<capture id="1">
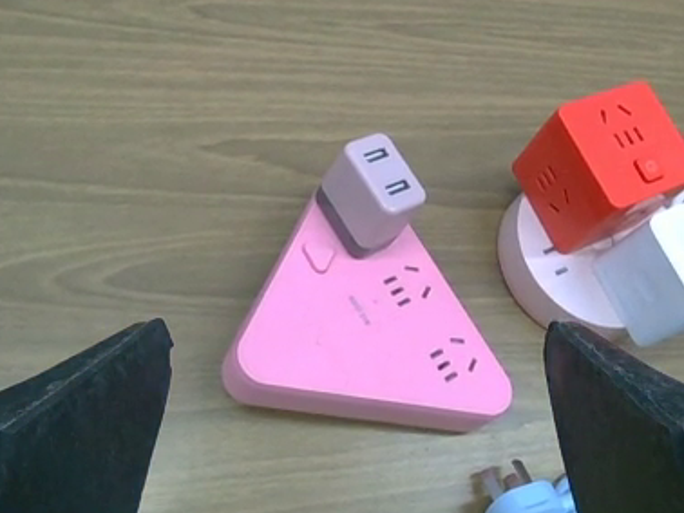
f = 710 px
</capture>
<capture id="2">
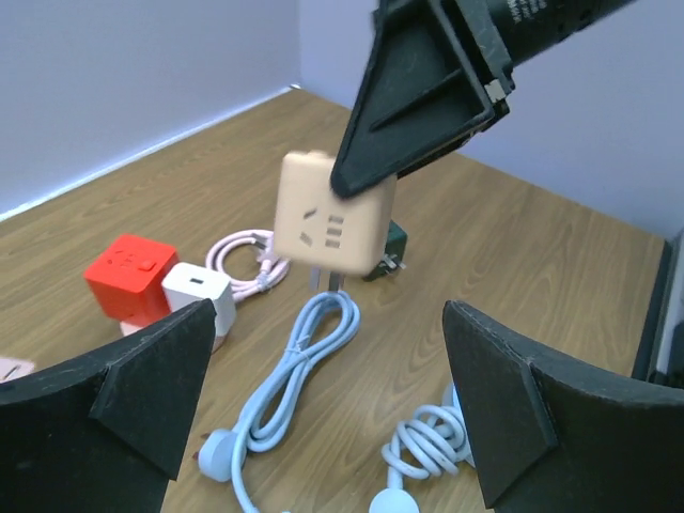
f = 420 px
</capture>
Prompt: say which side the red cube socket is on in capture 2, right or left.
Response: Left

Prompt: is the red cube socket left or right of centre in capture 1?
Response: Right

